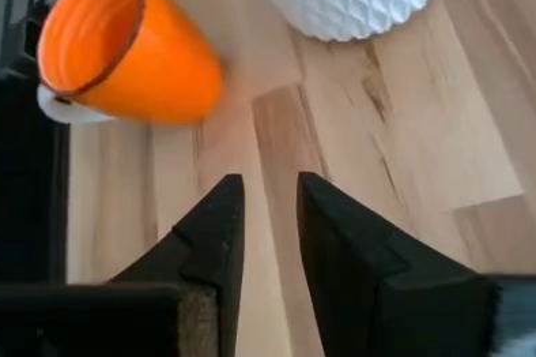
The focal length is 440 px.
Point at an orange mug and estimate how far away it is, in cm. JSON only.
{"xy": [128, 59], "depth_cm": 23.3}
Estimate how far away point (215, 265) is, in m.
0.063
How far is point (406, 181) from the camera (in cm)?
23.6
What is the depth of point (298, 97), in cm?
28.6
